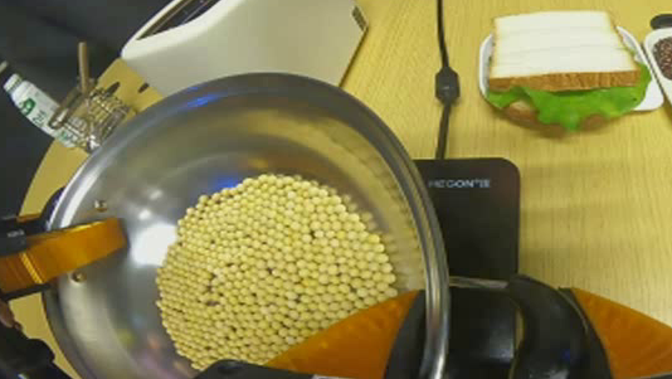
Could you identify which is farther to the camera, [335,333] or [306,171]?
[306,171]

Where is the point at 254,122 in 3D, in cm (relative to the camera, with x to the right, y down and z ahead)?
(-5.3, -4.4, 22.7)

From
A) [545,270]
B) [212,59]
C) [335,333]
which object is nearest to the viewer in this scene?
[335,333]

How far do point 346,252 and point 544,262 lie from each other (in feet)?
0.36

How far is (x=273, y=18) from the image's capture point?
0.844 ft

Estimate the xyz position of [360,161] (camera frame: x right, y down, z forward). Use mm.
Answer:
(13, -16, 195)

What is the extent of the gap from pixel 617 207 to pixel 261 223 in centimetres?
21.6

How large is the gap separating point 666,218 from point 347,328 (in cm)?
19.1

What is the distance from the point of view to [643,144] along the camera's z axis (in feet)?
0.61

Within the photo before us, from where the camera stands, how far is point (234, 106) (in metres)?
0.22

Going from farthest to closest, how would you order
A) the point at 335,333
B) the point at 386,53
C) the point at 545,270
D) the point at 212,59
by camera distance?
the point at 386,53 > the point at 212,59 > the point at 545,270 > the point at 335,333

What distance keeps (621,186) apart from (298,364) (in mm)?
209

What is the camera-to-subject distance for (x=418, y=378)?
104 mm

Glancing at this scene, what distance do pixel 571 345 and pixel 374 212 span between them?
0.13 metres

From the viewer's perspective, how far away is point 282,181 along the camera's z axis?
0.785 feet

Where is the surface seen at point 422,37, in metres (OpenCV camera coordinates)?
(0.075, -0.168, 0.340)

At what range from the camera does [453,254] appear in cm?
18.9

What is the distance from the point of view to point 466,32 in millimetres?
318

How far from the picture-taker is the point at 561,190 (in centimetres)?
20.0

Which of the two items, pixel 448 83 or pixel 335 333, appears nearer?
pixel 335 333

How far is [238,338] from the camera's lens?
0.20 m
